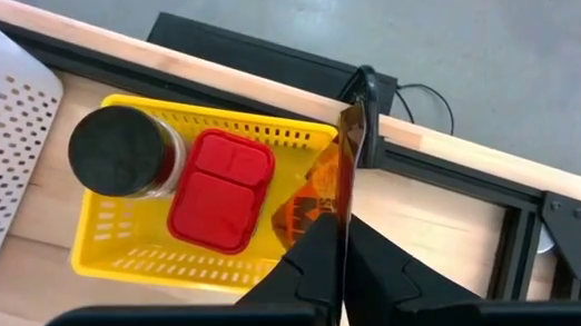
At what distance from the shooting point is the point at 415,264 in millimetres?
71

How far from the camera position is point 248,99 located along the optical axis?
278mm

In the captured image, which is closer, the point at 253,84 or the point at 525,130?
the point at 253,84

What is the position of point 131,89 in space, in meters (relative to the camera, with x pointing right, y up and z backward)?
(-0.118, 0.055, -0.279)

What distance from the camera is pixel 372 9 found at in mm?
1185

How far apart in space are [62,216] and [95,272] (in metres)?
0.084

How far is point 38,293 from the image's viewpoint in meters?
0.274

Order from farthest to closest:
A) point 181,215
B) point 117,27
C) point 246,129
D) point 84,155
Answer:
point 117,27 > point 246,129 > point 181,215 > point 84,155

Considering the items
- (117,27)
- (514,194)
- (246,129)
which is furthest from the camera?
(117,27)

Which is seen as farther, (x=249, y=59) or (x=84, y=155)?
(x=249, y=59)

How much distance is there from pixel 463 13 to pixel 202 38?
96.1 cm

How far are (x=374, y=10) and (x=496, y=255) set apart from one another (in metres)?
1.072

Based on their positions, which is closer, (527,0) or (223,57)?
(223,57)

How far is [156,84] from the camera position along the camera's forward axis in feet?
0.917

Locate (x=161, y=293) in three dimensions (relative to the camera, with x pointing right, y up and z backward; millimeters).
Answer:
(-97, -99, -277)

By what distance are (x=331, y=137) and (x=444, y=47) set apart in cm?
111.2

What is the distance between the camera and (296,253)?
78 millimetres

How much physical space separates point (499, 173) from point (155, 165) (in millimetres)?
264

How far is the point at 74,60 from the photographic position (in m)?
0.279

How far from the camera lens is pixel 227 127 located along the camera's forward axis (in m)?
0.255

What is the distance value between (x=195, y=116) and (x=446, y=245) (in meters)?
0.218

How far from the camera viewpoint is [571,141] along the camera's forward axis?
3.764ft

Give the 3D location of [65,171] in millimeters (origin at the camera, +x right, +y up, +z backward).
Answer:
(-172, -7, -284)
